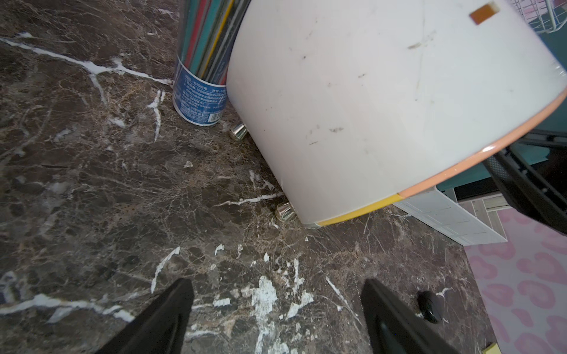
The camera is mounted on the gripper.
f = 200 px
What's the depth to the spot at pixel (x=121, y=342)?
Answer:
6.0 cm.
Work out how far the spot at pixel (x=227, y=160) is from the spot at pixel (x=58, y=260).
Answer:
17.9 cm.
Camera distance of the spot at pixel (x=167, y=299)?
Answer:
7.8 cm.
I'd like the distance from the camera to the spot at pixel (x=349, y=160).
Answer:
13.8 cm.
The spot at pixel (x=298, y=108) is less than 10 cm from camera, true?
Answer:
No.
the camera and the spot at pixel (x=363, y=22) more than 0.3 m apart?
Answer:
No.
